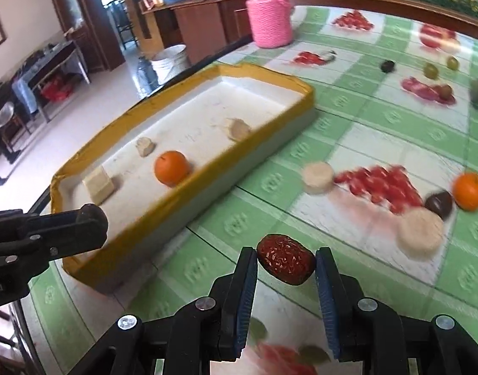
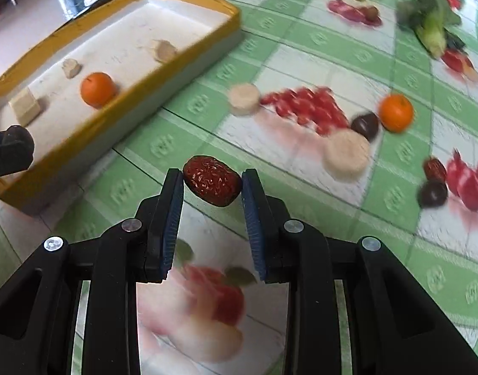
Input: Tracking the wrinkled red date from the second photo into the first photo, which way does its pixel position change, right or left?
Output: right
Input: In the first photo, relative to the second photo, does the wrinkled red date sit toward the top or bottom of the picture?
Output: bottom
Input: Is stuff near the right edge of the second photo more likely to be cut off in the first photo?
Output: yes
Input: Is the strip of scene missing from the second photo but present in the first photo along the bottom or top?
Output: top
